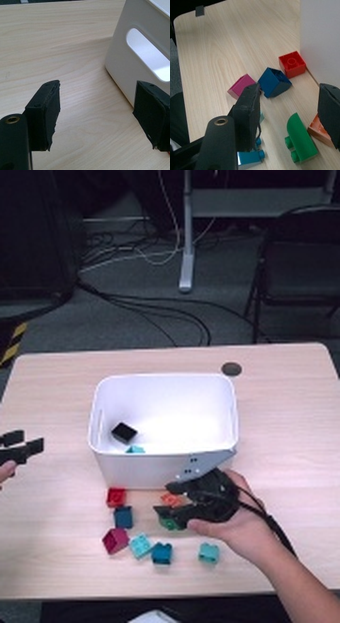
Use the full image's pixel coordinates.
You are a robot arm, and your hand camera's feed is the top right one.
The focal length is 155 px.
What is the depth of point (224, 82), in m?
0.249
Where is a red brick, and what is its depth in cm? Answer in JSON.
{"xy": [292, 64], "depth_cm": 23.1}
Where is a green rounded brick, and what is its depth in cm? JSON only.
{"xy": [300, 137], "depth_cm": 16.0}
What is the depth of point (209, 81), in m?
0.253
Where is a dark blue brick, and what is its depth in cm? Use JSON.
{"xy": [275, 82], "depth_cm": 20.7}
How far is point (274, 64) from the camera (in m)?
0.261
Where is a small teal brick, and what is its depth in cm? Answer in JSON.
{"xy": [249, 156], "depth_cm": 16.1}
